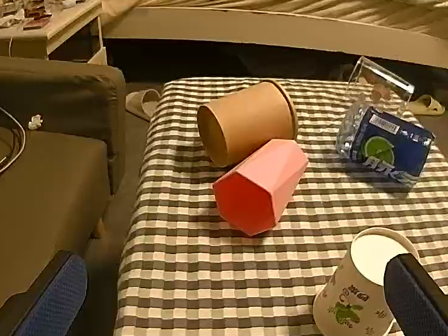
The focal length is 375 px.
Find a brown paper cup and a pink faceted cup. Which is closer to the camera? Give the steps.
Brown paper cup: pixel (246, 121), depth ≈ 39.3 cm
Pink faceted cup: pixel (261, 186), depth ≈ 31.8 cm
Compare the depths: 31.8 < 39.3
Answer: pink faceted cup
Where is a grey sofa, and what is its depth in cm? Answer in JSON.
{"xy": [0, 241], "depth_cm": 55.5}
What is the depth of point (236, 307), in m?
0.287
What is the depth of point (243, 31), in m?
1.444
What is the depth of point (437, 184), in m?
0.421
